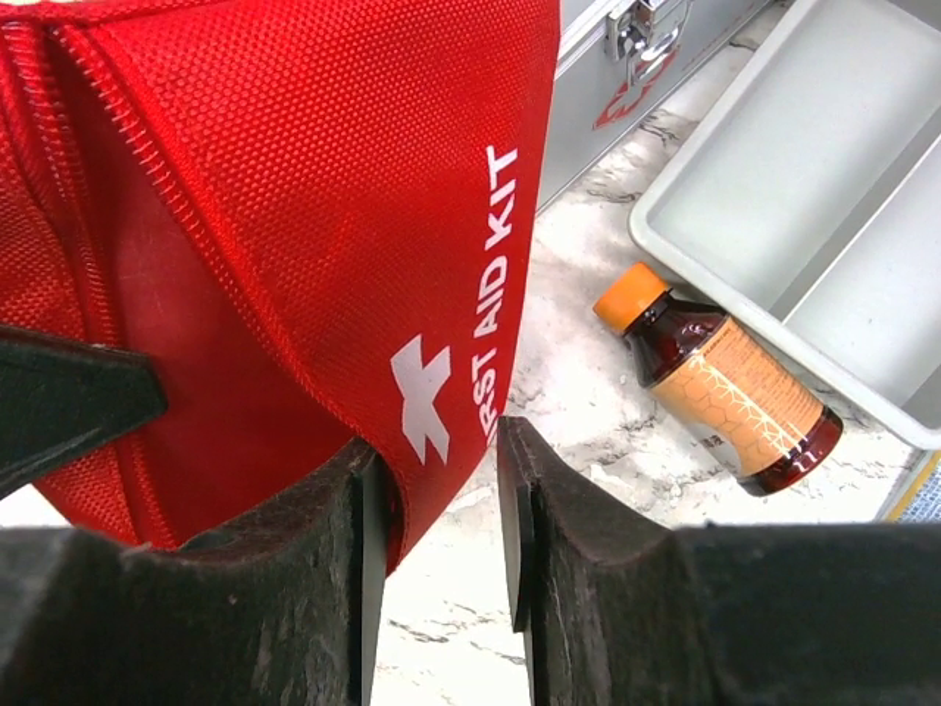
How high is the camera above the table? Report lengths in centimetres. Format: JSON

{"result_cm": 26.8}

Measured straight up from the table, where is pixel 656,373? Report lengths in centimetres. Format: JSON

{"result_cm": 3.7}

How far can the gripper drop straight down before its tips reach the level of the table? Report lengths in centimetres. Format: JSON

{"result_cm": 12.4}

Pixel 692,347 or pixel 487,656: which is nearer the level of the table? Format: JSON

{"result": "pixel 487,656"}

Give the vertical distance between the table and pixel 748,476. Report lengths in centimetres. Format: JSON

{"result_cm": 3.5}

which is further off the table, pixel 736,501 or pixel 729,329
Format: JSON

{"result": "pixel 729,329"}

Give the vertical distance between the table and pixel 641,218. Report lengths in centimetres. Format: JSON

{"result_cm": 3.4}

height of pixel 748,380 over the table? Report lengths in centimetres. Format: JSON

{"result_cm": 4.3}

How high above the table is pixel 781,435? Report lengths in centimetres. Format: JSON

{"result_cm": 4.4}

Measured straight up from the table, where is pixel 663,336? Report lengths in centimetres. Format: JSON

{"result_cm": 3.8}

